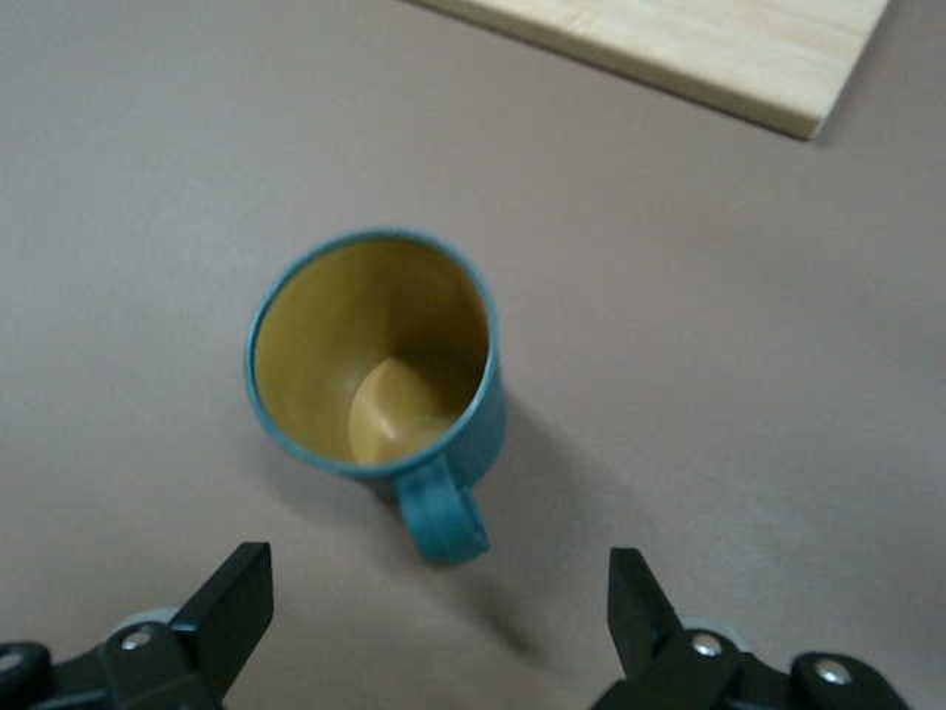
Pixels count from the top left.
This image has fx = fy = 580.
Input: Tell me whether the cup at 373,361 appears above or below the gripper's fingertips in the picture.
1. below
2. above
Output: 2
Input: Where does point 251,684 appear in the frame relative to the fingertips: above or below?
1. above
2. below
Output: 2
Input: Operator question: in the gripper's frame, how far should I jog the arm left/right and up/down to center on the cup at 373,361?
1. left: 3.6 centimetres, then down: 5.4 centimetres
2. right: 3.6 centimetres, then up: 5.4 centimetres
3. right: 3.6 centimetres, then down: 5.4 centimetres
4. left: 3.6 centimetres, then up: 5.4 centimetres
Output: 4
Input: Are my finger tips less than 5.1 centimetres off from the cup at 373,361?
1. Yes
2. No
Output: 2
